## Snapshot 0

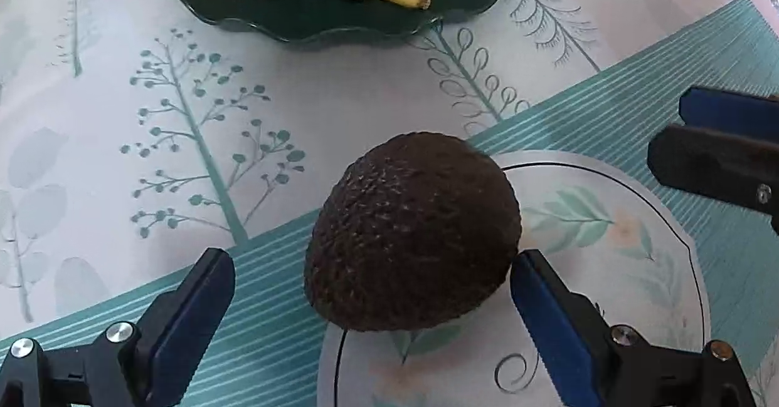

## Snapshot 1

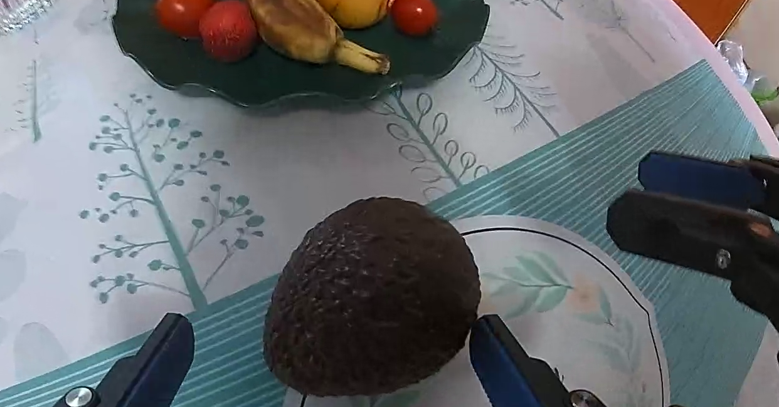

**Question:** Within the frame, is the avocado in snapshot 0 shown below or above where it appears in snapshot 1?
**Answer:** above

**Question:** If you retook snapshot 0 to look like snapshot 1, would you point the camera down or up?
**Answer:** up

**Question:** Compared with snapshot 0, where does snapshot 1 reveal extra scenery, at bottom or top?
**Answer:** top

